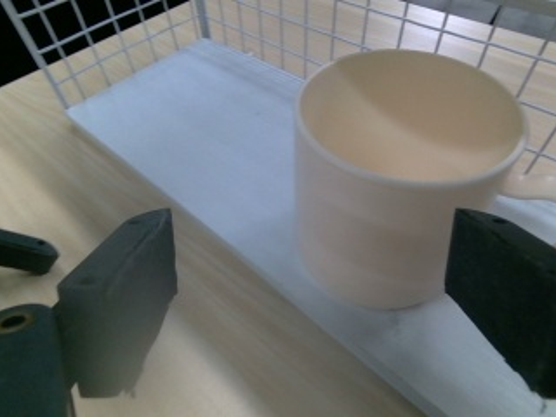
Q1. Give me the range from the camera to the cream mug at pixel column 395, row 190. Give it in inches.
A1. ~4.6 inches

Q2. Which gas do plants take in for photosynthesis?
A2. Carbon dioxide

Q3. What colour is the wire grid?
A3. The wire grid is white.

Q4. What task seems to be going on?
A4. Picking up or placing a mug

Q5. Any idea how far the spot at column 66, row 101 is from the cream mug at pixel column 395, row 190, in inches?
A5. ~11.7 inches

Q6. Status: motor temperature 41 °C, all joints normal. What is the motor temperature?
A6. The motor temperature is 41 °C.

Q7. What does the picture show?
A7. A pale cream mug stands on a white board beside a wire grid, with dark gripper fingers in the foreground on either side.

